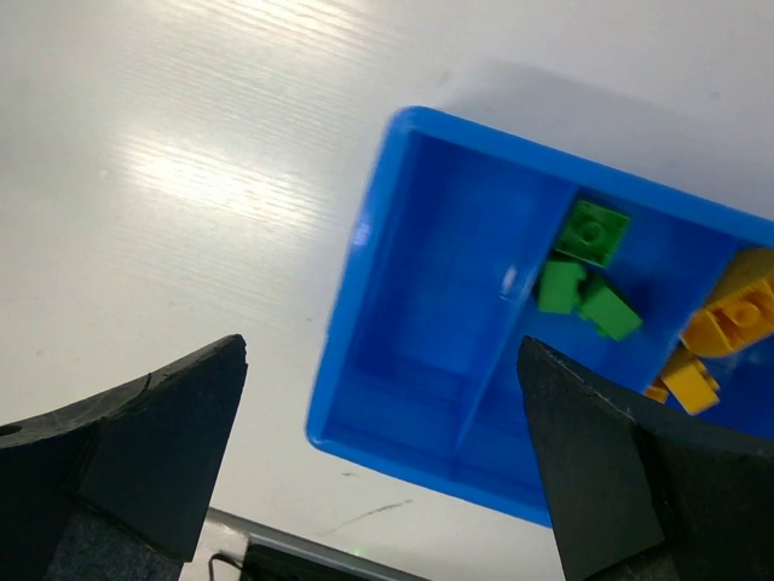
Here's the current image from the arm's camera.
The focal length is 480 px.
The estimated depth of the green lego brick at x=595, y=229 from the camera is 270 mm.
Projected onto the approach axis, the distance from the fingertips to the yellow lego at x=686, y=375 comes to 60 mm.
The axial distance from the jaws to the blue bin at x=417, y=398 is 74 mm.
